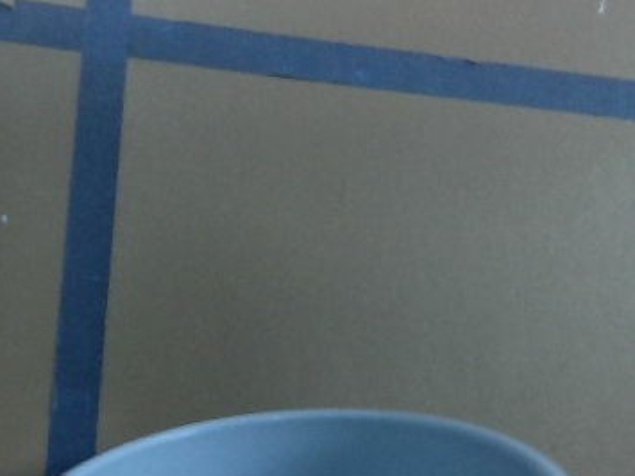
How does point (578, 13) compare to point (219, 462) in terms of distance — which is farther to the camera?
point (578, 13)

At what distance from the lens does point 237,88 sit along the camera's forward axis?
0.19 m

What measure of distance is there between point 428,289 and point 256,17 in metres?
0.07

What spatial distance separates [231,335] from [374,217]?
4.2 cm

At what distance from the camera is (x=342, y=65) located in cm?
19.5

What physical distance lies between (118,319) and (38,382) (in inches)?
0.84

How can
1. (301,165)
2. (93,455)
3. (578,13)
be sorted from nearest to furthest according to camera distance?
1. (93,455)
2. (301,165)
3. (578,13)

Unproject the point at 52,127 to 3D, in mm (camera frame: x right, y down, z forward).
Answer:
(-57, -24, 177)

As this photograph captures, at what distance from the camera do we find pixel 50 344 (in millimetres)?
168

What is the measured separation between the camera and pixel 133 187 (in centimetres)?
17.9

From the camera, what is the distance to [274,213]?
0.608ft

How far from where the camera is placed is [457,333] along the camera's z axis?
0.625ft

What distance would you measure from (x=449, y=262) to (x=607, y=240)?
0.04m

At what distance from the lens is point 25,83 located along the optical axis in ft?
0.58

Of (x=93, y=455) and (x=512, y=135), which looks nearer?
(x=93, y=455)

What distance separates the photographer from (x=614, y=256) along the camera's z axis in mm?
203

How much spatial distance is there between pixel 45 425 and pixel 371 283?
0.253ft

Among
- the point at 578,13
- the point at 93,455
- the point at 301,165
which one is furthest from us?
the point at 578,13

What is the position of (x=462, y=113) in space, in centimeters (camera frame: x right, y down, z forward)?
(3.3, -2.8, 20.1)

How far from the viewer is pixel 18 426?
0.537 ft

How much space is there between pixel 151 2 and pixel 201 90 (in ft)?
0.07

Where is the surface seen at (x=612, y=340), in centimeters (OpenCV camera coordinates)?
(6.8, 2.4, 19.9)

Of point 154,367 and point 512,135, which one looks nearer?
point 154,367
